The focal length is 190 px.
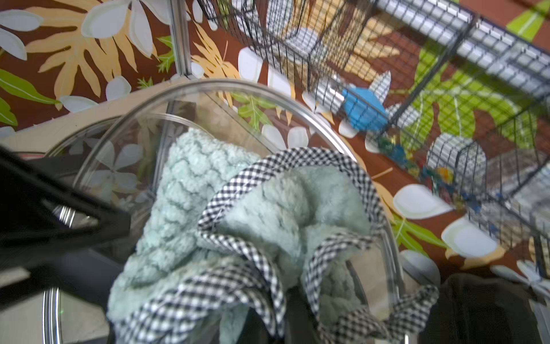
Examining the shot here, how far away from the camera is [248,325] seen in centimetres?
6.3

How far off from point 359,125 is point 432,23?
0.14 m

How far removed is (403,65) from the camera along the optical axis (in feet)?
1.00

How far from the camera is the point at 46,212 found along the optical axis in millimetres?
94

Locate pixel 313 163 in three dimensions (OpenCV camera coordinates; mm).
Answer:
(18, -3, 89)

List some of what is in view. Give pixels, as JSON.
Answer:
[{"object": "cloth", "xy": [238, 226]}, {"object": "black wire basket", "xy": [327, 53]}]

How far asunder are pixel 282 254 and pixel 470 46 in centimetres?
32.9

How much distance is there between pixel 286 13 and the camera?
37.8 cm

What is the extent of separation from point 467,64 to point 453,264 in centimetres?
39.7

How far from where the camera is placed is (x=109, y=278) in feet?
0.35

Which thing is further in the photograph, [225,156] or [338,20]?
[338,20]

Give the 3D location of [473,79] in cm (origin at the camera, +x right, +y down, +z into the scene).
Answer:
(27.4, -11.8, 26.3)

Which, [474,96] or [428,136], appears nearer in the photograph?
[474,96]

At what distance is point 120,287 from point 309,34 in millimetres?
433

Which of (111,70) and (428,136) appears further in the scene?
(111,70)

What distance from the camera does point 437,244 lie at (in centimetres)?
43.4

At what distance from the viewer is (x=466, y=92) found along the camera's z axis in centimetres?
27.5

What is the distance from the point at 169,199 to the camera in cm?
8.5
